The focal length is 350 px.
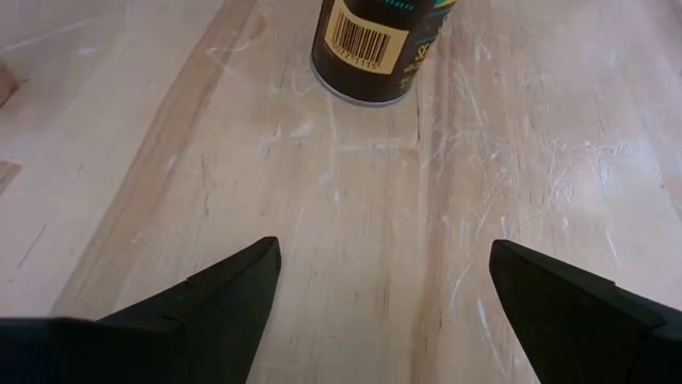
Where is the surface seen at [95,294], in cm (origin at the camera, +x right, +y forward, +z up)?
(-7.2, 9.8, -2.8)

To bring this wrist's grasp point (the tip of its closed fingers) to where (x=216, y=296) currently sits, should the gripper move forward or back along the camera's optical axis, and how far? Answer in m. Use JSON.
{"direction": "back", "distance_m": 0.040}

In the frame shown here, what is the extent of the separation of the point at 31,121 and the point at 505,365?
0.182m

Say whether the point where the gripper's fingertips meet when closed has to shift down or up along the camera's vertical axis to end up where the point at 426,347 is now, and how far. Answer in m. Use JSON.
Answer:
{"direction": "down", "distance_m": 0.030}

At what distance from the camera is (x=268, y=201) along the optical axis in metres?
0.124

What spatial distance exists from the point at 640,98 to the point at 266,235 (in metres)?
0.230

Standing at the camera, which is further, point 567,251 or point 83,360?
point 567,251

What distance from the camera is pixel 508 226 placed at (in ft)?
0.459

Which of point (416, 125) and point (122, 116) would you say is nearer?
point (122, 116)

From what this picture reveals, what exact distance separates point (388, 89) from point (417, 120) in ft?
0.068

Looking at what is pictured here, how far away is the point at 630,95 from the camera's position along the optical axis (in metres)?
0.201

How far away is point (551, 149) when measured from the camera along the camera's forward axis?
0.166 meters

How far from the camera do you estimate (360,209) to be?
0.426 ft

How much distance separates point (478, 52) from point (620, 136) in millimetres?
87

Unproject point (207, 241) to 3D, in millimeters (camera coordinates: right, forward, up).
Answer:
(-45, 112, -15)

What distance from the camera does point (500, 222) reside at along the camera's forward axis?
140 mm

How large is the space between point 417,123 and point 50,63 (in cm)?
14.9

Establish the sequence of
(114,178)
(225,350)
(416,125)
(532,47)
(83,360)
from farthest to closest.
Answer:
1. (532,47)
2. (416,125)
3. (114,178)
4. (225,350)
5. (83,360)

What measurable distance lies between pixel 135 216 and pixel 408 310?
95mm

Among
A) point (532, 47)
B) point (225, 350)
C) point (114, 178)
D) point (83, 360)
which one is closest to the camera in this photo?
point (83, 360)

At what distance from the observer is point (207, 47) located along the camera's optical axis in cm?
15.2

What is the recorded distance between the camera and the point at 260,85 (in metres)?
0.148

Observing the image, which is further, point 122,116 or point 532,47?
point 532,47

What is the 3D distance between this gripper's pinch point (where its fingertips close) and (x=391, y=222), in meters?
0.024

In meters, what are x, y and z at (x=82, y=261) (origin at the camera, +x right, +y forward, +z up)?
(-0.078, 0.102, -0.019)

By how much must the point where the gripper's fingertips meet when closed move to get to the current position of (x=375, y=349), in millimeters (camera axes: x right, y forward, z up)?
(0, -2, -29)

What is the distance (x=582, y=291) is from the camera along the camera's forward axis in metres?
0.069
